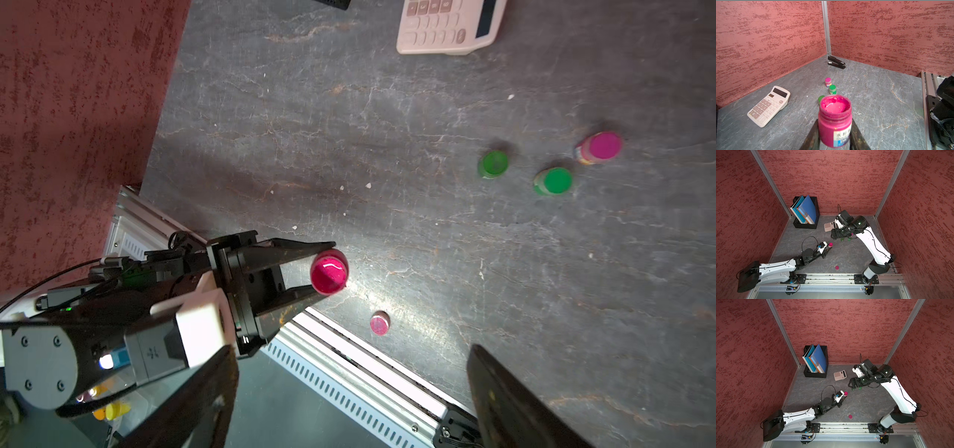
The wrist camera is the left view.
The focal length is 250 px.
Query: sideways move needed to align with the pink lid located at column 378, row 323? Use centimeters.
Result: 4.1 right
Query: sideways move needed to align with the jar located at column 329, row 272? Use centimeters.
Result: 2.1 left
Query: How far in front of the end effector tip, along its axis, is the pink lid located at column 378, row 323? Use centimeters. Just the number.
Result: 24.2
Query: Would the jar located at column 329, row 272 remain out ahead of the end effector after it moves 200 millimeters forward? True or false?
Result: False.
